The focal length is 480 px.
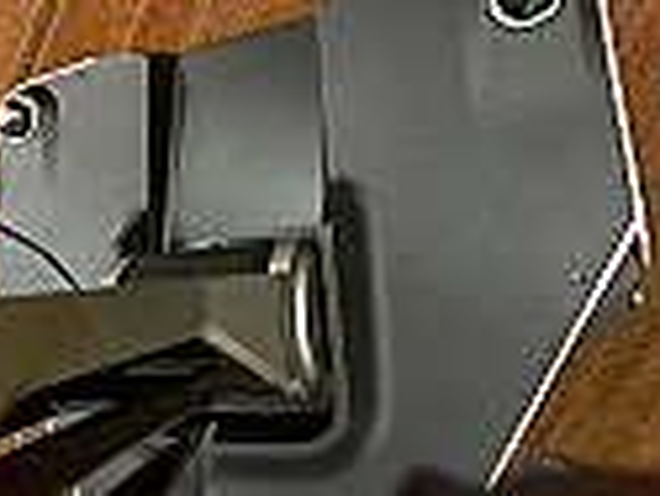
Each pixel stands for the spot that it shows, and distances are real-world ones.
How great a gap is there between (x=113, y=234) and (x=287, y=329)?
25.3cm

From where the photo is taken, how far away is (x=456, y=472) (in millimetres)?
364

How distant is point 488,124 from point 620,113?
8.8cm

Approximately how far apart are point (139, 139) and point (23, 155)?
0.155 metres

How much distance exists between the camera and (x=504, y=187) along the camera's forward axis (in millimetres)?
376

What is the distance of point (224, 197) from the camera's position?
480mm

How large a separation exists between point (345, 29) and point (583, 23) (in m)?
0.182

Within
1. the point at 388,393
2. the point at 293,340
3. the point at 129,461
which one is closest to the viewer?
the point at 293,340

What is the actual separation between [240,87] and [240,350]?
0.971 ft

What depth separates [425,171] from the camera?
1.274 feet

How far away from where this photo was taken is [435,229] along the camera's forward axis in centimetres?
38.1

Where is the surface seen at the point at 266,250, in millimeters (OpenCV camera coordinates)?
(-46, 2, 340)

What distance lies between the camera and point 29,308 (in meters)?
0.149

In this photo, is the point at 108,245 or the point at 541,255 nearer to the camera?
the point at 541,255

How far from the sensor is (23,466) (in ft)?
0.478

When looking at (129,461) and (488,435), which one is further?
(129,461)

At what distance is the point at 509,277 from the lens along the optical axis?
1.208ft

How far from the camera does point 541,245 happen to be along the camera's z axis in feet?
1.202

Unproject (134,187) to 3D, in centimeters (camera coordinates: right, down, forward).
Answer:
(-20.0, -6.2, 47.4)

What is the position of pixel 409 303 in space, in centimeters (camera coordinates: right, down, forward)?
(6.1, 4.3, 37.7)

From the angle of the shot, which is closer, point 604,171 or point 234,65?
point 604,171

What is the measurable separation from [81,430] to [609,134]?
383mm

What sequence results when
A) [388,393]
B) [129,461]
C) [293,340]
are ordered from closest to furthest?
[293,340] → [388,393] → [129,461]
